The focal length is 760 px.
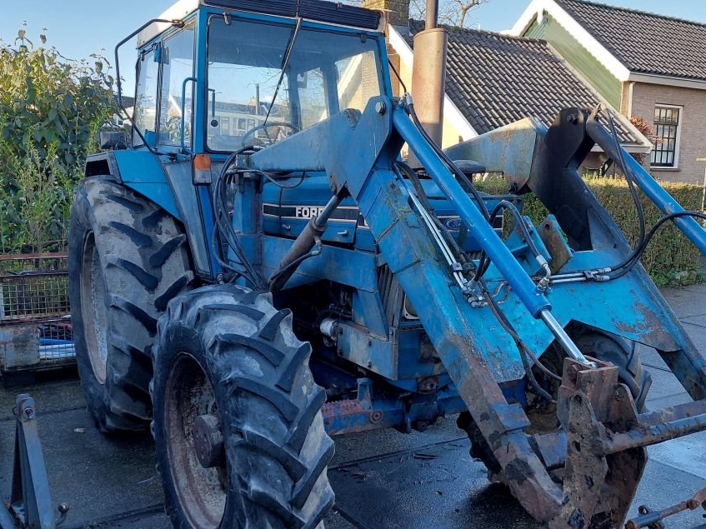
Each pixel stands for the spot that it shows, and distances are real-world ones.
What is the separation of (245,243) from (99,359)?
1.85 m

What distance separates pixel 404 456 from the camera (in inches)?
180

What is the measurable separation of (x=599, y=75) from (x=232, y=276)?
1718cm

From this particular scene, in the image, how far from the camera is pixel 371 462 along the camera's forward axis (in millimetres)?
4499

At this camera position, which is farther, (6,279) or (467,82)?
(467,82)

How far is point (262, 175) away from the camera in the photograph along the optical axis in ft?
12.9

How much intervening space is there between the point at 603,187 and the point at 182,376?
8.19 metres

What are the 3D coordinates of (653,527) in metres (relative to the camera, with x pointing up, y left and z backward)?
(-0.84, -0.96, -2.33)

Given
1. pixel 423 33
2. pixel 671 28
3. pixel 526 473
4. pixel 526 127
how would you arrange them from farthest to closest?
pixel 671 28
pixel 423 33
pixel 526 127
pixel 526 473

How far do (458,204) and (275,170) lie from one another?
136 centimetres

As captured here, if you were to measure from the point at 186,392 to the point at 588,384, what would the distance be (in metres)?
1.94

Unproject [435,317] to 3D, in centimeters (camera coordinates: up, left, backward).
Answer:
(-20, -30, -276)

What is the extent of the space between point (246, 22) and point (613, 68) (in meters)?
16.4

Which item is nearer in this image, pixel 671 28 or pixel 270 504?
pixel 270 504

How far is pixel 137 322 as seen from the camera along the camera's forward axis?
4.22 metres

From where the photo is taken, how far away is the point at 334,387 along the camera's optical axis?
3840 mm

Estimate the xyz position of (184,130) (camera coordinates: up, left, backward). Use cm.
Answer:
(73, 91, -430)

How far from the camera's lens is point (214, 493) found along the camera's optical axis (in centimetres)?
339

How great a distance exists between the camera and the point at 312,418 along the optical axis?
2.69m

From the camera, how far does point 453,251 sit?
2.90m

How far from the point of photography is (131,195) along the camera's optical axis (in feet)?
15.4

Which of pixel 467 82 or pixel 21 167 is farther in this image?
pixel 467 82

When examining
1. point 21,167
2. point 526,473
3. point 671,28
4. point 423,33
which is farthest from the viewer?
point 671,28
